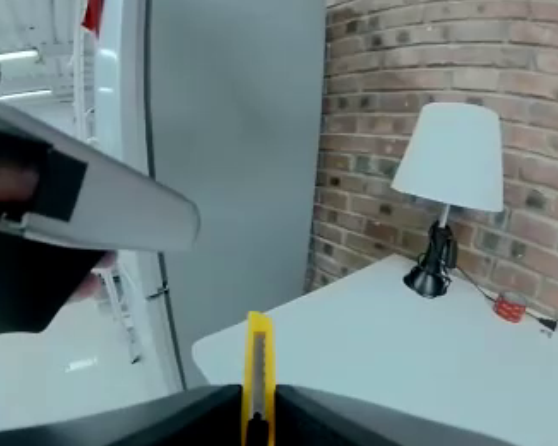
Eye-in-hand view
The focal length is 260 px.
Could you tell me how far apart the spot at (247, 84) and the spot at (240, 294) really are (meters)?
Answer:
0.543 meters
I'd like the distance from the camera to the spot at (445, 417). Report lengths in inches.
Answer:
8.7 inches
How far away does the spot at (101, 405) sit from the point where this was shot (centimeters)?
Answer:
82.4 centimeters
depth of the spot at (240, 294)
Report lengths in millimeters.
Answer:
704 millimeters
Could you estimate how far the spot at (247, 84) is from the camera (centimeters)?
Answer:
56.5 centimeters
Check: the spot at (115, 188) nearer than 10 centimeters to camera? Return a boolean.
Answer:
true
